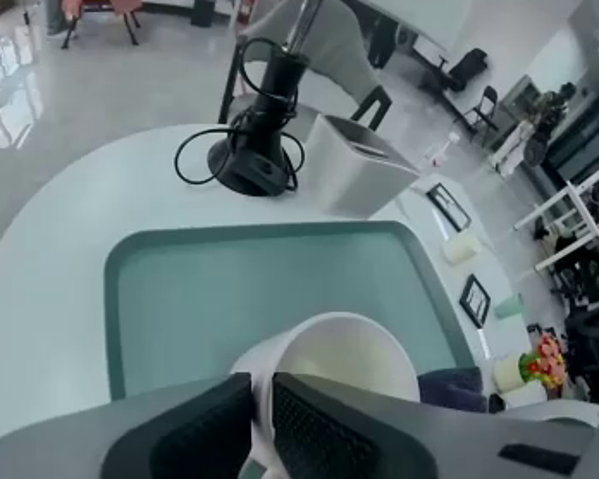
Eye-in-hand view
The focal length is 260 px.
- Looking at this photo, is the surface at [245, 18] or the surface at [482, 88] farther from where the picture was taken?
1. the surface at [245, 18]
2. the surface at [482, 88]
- 2
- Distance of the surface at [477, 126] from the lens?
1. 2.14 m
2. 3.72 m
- 2
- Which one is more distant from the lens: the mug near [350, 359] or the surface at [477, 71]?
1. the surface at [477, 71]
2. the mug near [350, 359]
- 1
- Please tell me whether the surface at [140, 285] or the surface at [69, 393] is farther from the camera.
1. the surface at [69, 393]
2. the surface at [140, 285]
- 2
